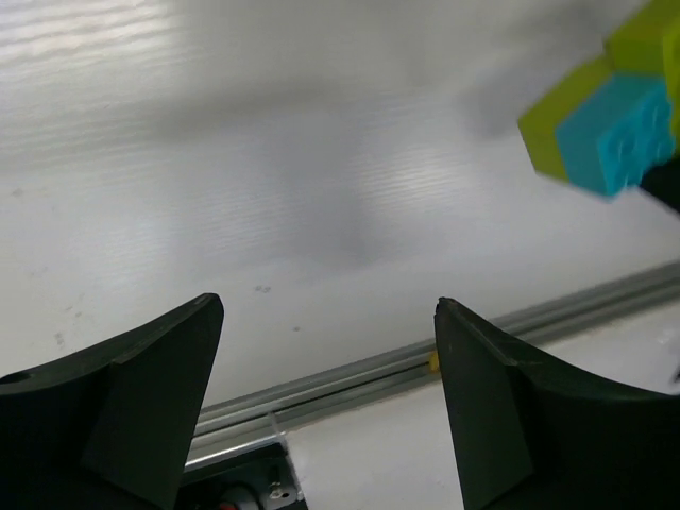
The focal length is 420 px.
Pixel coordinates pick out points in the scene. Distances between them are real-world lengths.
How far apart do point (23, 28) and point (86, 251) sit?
10.3 centimetres

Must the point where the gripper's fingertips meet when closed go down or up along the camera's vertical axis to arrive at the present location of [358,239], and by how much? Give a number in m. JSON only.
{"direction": "up", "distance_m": 0.029}

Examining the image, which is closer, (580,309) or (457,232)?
(457,232)

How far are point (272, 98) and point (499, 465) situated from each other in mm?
185

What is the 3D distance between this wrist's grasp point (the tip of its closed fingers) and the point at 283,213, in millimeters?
101

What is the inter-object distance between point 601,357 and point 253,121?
37.3 cm

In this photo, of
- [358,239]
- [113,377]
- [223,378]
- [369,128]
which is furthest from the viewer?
[223,378]

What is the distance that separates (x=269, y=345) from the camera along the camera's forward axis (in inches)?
11.04

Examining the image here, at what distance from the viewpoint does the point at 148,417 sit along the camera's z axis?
0.10m

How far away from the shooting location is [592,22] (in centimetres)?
23.4

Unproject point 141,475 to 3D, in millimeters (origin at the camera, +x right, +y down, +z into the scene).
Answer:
(-45, 49, 93)

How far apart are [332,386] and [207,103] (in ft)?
0.70

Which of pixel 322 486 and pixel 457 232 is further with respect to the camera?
pixel 322 486

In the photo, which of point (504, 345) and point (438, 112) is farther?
point (438, 112)

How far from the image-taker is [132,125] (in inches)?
7.70

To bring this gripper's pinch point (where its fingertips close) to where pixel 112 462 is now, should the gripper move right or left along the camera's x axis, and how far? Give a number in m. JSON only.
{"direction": "left", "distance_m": 0.039}

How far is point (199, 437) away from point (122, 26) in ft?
0.86

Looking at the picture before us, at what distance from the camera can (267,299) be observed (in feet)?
0.86

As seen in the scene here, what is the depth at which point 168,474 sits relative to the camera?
10.7 centimetres

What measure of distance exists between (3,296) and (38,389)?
7.91 inches

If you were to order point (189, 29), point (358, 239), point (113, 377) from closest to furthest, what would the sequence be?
point (113, 377) → point (189, 29) → point (358, 239)

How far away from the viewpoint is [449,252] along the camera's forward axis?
0.933 ft

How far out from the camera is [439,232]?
10.78 inches

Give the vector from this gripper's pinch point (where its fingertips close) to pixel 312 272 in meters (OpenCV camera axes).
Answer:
(-0.011, -0.008, 0.113)

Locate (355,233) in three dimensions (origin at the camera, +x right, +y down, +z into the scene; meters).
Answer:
(0.009, -0.016, 0.257)

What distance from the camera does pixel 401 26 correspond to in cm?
20.7

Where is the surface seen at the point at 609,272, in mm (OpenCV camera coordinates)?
(222, 11, 341)
